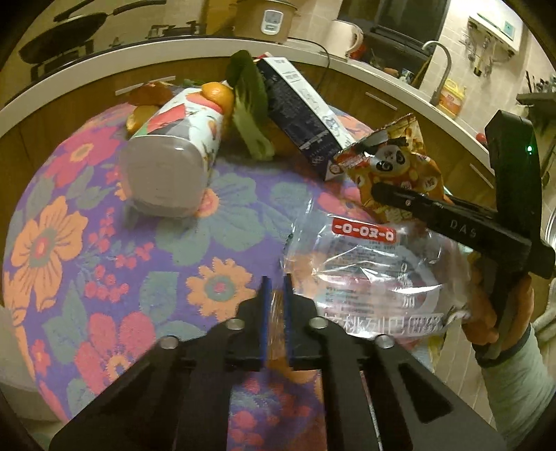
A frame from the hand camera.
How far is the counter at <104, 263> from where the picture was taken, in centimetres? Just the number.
11.0
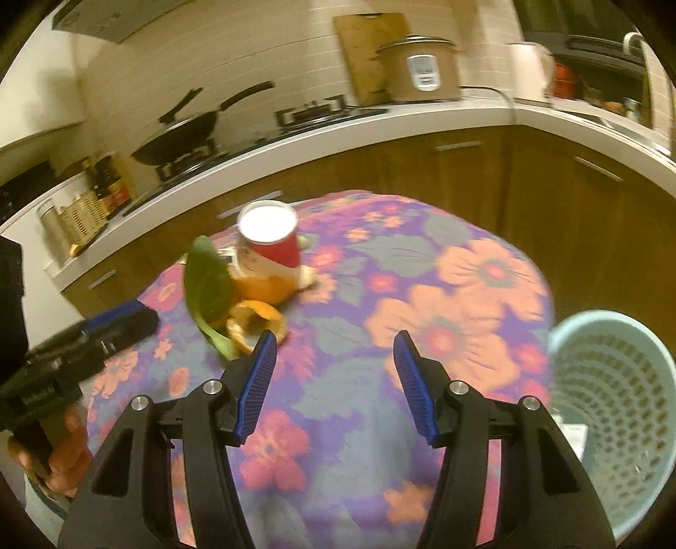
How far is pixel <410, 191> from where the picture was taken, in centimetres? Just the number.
57.5
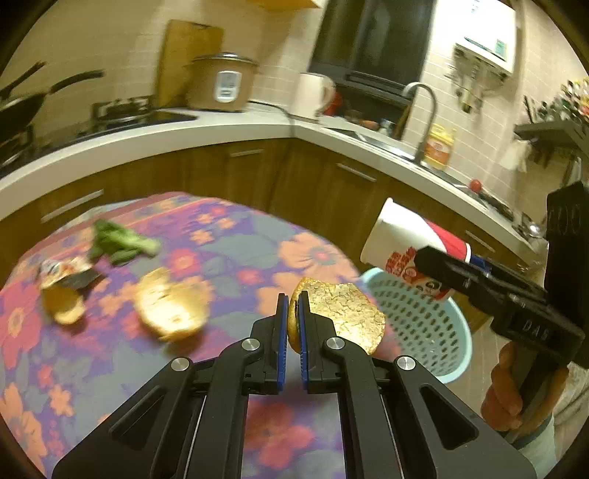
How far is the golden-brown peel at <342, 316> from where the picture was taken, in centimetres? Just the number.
12.1
